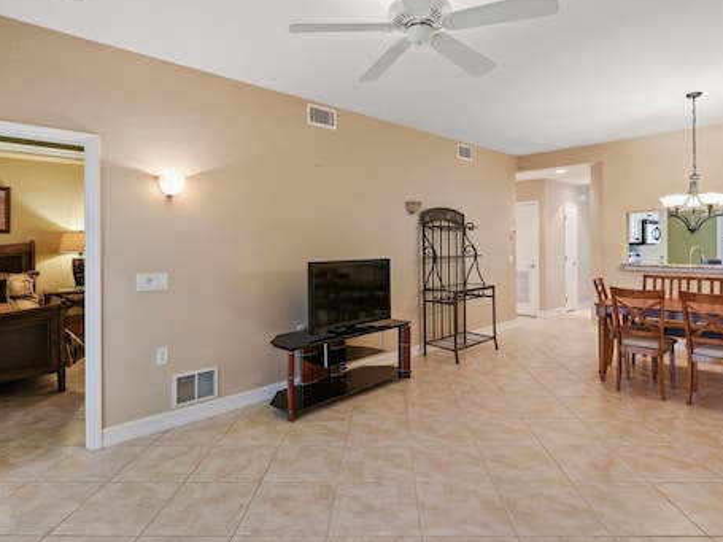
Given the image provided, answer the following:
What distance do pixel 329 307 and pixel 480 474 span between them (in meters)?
1.82

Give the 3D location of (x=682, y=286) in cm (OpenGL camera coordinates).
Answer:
(408, -19, -495)

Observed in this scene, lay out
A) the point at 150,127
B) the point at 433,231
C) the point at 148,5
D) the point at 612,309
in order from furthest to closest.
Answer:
the point at 433,231
the point at 612,309
the point at 150,127
the point at 148,5

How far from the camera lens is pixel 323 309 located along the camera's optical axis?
144 inches

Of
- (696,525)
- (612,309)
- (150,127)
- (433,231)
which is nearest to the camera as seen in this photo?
(696,525)

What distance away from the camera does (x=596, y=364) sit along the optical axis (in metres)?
4.51

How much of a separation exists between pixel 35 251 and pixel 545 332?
7.28 metres

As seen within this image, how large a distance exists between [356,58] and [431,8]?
1216 mm

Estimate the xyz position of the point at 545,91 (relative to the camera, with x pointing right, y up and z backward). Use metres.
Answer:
(1.75, 1.70, -3.66)

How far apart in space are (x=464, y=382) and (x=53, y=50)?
4249 mm

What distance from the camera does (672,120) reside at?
4465mm

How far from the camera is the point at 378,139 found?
14.9ft

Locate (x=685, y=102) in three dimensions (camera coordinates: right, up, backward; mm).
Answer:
(3327, 1729, -3901)

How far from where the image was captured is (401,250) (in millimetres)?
4839

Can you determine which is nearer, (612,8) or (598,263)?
(612,8)

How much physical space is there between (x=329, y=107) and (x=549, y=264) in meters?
5.47

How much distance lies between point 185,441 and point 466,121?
4192 mm

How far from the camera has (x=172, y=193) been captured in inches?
123

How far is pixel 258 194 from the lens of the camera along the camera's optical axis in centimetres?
363

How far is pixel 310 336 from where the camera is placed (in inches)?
142

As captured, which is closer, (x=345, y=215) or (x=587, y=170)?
(x=345, y=215)

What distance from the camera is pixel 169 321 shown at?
321 cm

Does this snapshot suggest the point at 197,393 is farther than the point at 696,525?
Yes
